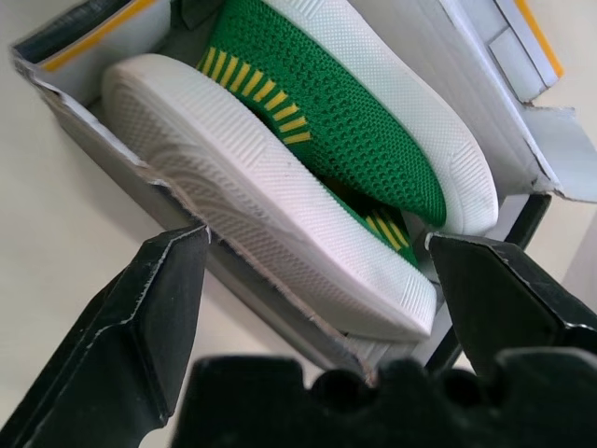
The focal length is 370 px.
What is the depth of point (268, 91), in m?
0.12
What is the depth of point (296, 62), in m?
0.12
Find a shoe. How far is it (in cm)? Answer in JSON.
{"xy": [187, 128], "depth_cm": 10.0}
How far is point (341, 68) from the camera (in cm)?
11.8
